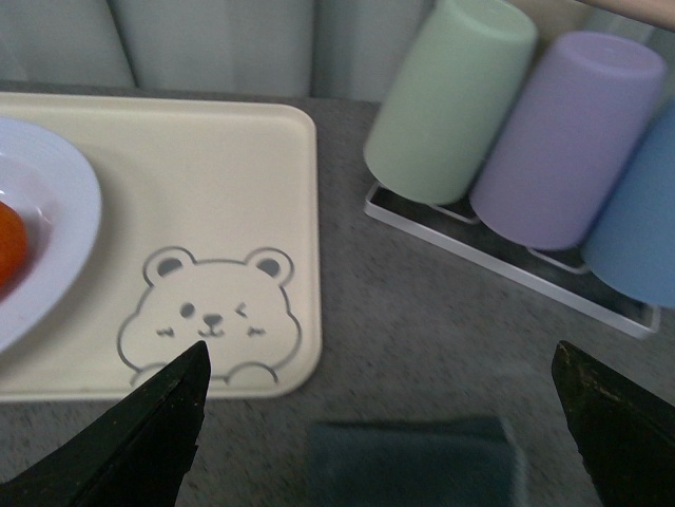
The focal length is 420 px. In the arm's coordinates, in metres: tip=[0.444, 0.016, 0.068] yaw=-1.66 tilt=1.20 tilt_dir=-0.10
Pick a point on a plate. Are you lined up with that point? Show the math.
Plate: at (47, 179)
Spot straight below the gripper: (337, 486)
Gap right in the picture ~ -0.219 m
Gap up in the picture ~ 0.190 m
Picture right, in the arm's axes = (cos(yaw), sin(yaw)) = (cos(-1.66), sin(-1.66)) = (-0.089, -0.996)
Picture up, in the arm's axes = (-sin(yaw), cos(yaw)) = (0.996, -0.089)
Move = gap right * picture right + gap up * picture up = -0.219 * (-0.089, -0.996) + 0.190 * (0.996, -0.089) = (0.209, 0.201) m
New position = tip + move = (0.444, 0.016) + (0.209, 0.201) = (0.653, 0.217) m
Length of the move = sqrt(0.209**2 + 0.201**2) = 0.290 m
Lined up (within 0.02 m)? 0.290 >= 0.02, so no
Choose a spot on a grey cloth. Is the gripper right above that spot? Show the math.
Grey cloth: at (462, 462)
Spot straight below the gripper: (337, 486)
Gap right in the picture ~ 0.068 m
Gap up in the picture ~ 0.012 m
Picture right, in the arm's axes = (cos(yaw), sin(yaw)) = (cos(-1.66), sin(-1.66)) = (-0.089, -0.996)
Picture up, in the arm's axes = (-sin(yaw), cos(yaw)) = (0.996, -0.089)
Move = gap right * picture right + gap up * picture up = 0.068 * (-0.089, -0.996) + 0.012 * (0.996, -0.089) = (0.006, -0.069) m
New position = tip + move = (0.444, 0.016) + (0.006, -0.069) = (0.450, -0.053) m
Length of the move = sqrt(0.006**2 + (-0.069)**2) = 0.069 m
Lined up (within 0.02 m)? 0.069 >= 0.02, so no
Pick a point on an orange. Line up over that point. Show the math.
Orange: at (13, 229)
Spot straight below the gripper: (337, 486)
Gap right in the picture ~ -0.200 m
Gap up in the picture ~ 0.122 m
Picture right, in the arm's axes = (cos(yaw), sin(yaw)) = (cos(-1.66), sin(-1.66)) = (-0.089, -0.996)
Picture up, in the arm's axes = (-sin(yaw), cos(yaw)) = (0.996, -0.089)
Move = gap right * picture right + gap up * picture up = -0.200 * (-0.089, -0.996) + 0.122 * (0.996, -0.089) = (0.139, 0.188) m
New position = tip + move = (0.444, 0.016) + (0.139, 0.188) = (0.583, 0.204) m
Length of the move = sqrt(0.139**2 + 0.188**2) = 0.234 m
Lined up already (within 0.02 m)? 0.234 >= 0.02, so no
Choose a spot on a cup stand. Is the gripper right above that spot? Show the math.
Cup stand: at (559, 275)
Spot straight below the gripper: (337, 486)
Gap right in the picture ~ 0.168 m
Gap up in the picture ~ 0.147 m
Picture right, in the arm's axes = (cos(yaw), sin(yaw)) = (cos(-1.66), sin(-1.66)) = (-0.089, -0.996)
Picture up, in the arm's axes = (-sin(yaw), cos(yaw)) = (0.996, -0.089)
Move = gap right * picture right + gap up * picture up = 0.168 * (-0.089, -0.996) + 0.147 * (0.996, -0.089) = (0.131, -0.180) m
New position = tip + move = (0.444, 0.016) + (0.131, -0.180) = (0.575, -0.164) m
Length of the move = sqrt(0.131**2 + (-0.180)**2) = 0.223 m
Lined up (within 0.02 m)? 0.223 >= 0.02, so no
